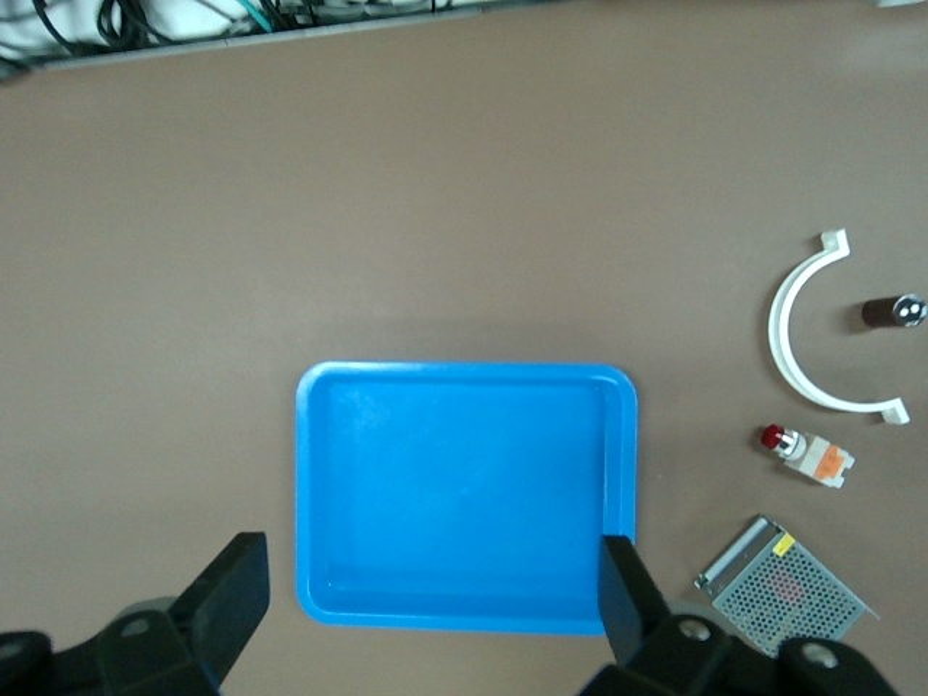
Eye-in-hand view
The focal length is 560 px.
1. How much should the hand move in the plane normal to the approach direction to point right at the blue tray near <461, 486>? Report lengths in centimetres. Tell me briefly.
Shift 0.3 cm to the right and 10.9 cm down.
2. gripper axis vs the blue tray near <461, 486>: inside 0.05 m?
no
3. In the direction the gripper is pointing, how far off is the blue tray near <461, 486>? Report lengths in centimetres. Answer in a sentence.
Along the gripper's pointing direction, the blue tray near <461, 486> lies ahead of the fingertips by 40.5 cm.
